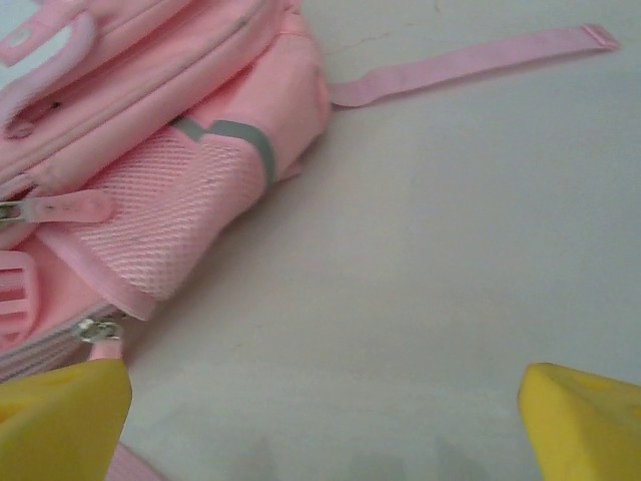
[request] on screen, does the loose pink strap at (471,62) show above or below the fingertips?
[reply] above
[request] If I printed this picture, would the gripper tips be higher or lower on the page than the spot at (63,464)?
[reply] higher
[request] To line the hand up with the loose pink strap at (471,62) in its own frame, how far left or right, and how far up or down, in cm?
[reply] right by 9.6 centimeters, up by 6.1 centimeters
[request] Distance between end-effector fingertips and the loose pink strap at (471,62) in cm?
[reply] ~24.0 centimeters
